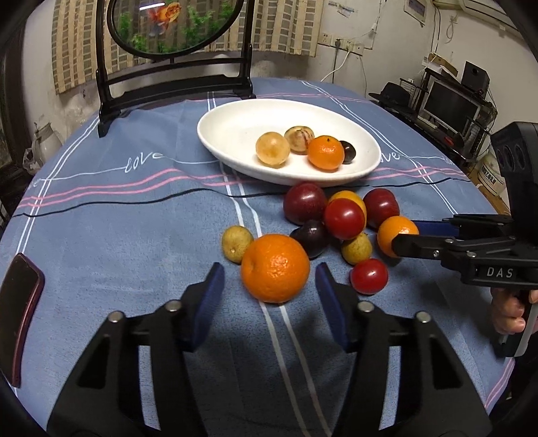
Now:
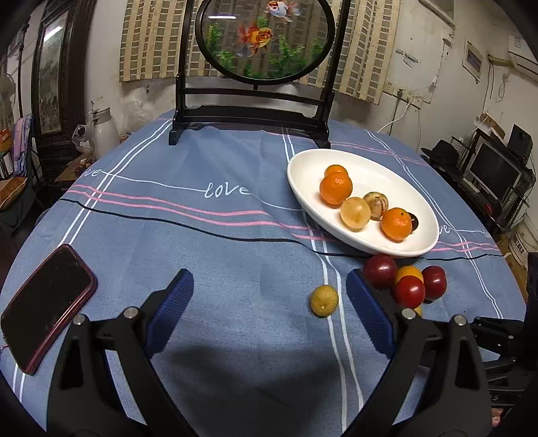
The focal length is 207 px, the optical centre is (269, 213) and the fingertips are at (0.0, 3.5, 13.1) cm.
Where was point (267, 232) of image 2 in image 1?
[176, 187]
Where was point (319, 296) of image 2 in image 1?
[226, 239]
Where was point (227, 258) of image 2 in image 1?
[141, 221]
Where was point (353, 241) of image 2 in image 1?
[271, 176]
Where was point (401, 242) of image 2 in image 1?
[335, 171]
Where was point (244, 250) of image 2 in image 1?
[157, 210]
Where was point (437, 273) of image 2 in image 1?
[382, 195]
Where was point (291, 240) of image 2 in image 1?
[200, 188]
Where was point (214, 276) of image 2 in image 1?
[128, 241]
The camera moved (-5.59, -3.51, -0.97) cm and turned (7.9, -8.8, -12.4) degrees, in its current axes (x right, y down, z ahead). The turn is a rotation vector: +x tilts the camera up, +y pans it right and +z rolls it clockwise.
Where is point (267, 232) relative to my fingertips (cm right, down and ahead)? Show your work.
In image 1: (176, 187)
Lens distortion: too large to triangulate
Depth by eye ≈ 21.9 cm
Right of the camera = (x − centre x) × depth ÷ focal length = (267 − 269) × 21.9 ÷ 207 = -0.2 cm
Down from the camera = (y − centre y) × depth ÷ focal length = (232 − 213) × 21.9 ÷ 207 = 2.0 cm
From the fingertips = (right, down, depth) − fingertips = (-0.2, 2.0, 21.9) − (0.0, 3.5, 13.1) = (-0.2, -1.5, 8.8) cm
Between the fingers? no
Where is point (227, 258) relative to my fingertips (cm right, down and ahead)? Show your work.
In image 1: (141, 221)
Lens distortion: too large to triangulate
Depth by eye ≈ 19.5 cm
Right of the camera ≈ -4.0 cm
Down from the camera ≈ 4.4 cm
From the fingertips = (right, down, depth) − fingertips = (-4.0, 4.4, 19.5) − (0.0, 3.5, 13.1) = (-4.0, 0.9, 6.4) cm
Between the fingers? no
